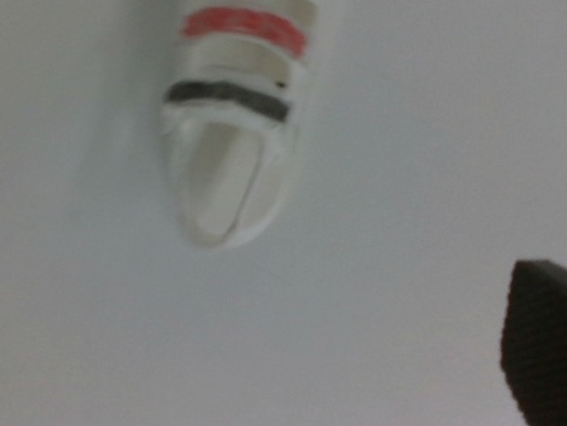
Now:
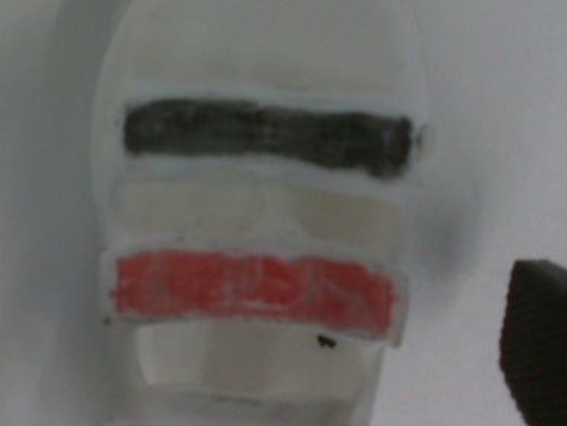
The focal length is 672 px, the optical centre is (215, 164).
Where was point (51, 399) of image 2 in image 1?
[132, 145]
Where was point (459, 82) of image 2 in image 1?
out of view
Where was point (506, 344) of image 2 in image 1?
on the gripper
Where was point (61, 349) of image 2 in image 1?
[140, 113]
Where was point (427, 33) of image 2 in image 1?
out of view
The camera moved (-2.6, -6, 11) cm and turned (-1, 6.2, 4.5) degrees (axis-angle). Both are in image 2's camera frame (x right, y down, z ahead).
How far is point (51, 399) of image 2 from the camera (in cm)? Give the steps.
In image 1: (132, 145)
Lens distortion: small
With the camera's turn undone = (132, 145) rotated by (1, -6.2, -4.5) degrees = (55, 142)
Shift in y = 142 − 399 = -257 px
Pixels from centre = 142 − 164 = -22 px
Depth = (focal length × move down − pixels from centre × move ahead) / shift = (672 × (-6) − (-22) × 11) / (-257) = (-4032 − (-242)) / (-257) = -3790 / (-257) = 14.7 cm
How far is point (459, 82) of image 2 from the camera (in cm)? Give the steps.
In image 1: out of view, so can't triangulate
Depth ≈ 12.2 cm
